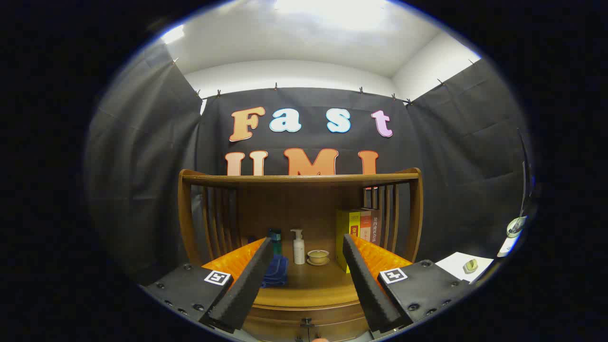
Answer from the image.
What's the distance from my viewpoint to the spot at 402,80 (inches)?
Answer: 59.0 inches
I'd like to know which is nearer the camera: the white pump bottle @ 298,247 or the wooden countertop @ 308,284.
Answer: the wooden countertop
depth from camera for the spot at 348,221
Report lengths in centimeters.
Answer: 48.3 centimeters
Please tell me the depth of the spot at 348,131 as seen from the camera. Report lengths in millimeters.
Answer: 1079 millimeters
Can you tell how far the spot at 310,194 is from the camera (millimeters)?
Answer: 649 millimeters
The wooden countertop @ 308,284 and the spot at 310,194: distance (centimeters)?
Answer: 41.2 centimeters
